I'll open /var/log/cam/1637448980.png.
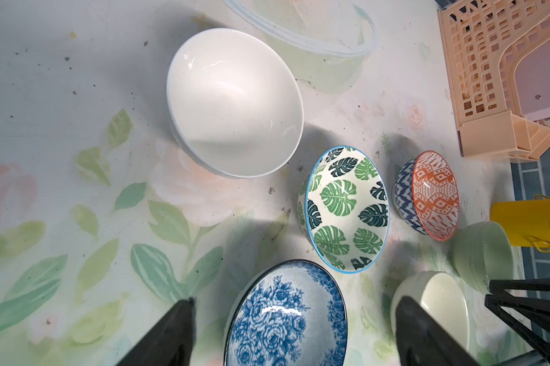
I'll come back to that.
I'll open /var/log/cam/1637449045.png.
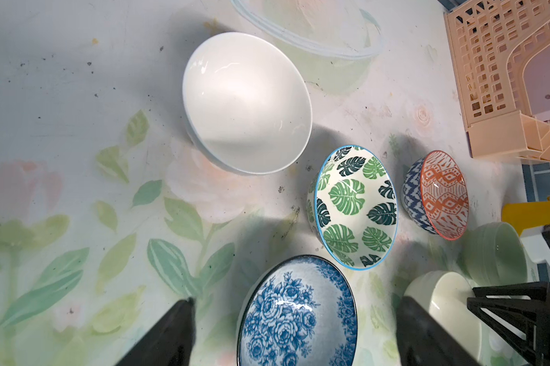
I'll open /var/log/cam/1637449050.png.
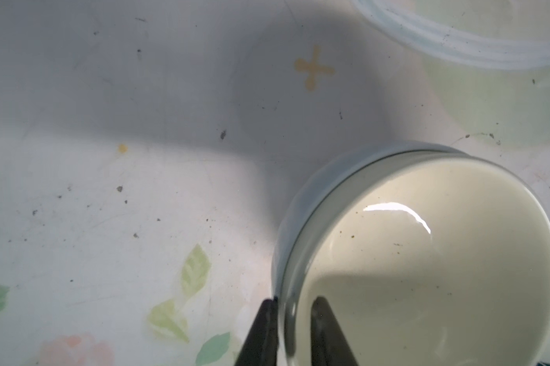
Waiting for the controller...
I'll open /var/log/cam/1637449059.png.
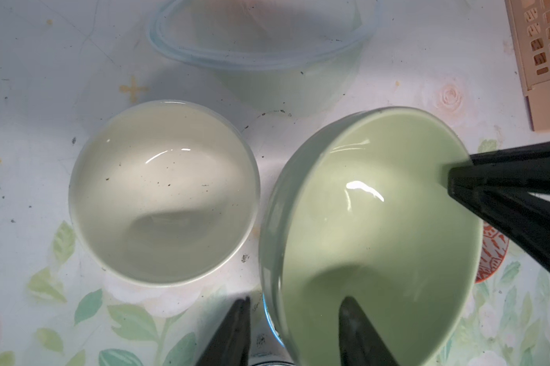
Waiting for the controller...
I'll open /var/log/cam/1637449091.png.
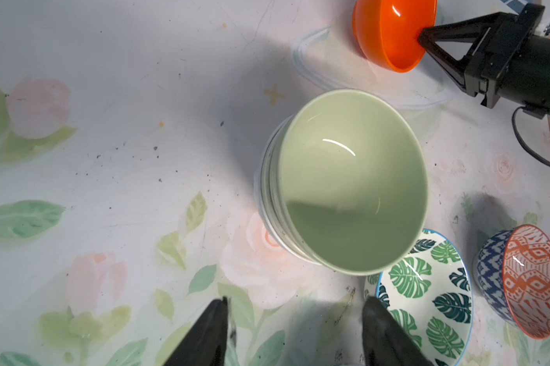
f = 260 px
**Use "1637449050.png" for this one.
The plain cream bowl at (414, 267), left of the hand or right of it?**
right

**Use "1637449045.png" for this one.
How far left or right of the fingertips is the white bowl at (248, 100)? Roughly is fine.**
left by 5 cm

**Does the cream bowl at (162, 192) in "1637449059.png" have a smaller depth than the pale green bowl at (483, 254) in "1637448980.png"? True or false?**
true

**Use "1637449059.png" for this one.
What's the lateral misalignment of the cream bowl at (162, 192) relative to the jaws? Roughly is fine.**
left by 11 cm

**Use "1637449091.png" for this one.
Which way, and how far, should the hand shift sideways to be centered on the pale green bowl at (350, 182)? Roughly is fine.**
right by 5 cm

